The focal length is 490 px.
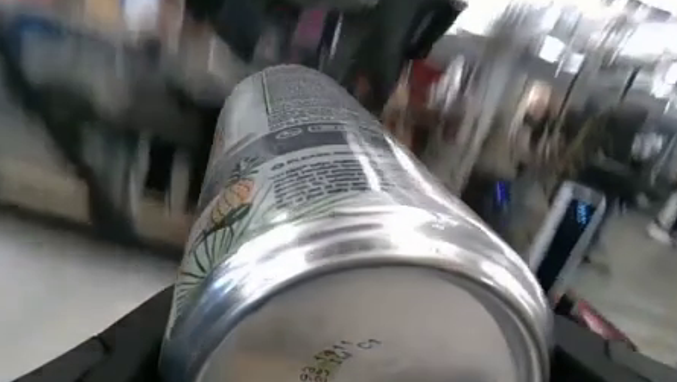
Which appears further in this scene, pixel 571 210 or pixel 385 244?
pixel 571 210

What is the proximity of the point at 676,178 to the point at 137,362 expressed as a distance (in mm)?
4695

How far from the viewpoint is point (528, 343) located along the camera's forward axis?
7.0cm

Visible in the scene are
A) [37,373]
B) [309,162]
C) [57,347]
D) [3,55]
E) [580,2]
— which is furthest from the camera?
[580,2]

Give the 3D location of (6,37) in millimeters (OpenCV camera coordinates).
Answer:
(-343, -159, 484)

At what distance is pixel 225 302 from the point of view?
0.204ft

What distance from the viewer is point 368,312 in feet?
0.214

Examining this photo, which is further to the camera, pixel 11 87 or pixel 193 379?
pixel 11 87

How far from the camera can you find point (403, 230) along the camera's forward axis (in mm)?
65

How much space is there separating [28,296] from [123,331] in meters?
0.408

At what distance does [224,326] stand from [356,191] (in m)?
0.026

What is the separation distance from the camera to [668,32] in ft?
12.193

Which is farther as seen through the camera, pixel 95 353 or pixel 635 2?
pixel 635 2

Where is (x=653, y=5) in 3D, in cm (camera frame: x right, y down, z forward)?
(217.5, -128.6, 367.0)

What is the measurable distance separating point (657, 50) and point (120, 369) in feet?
14.563

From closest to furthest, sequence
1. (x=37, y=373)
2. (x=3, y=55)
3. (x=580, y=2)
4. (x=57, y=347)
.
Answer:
1. (x=37, y=373)
2. (x=57, y=347)
3. (x=3, y=55)
4. (x=580, y=2)

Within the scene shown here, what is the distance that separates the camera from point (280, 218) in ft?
0.225

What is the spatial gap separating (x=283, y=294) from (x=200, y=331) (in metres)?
0.012

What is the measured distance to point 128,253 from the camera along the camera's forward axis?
20.57 inches

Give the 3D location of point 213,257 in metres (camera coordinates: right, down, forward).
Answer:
(-0.018, 0.010, 0.069)

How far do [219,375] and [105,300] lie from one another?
42.6 centimetres

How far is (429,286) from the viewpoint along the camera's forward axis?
0.065 meters

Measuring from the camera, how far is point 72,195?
0.529 metres
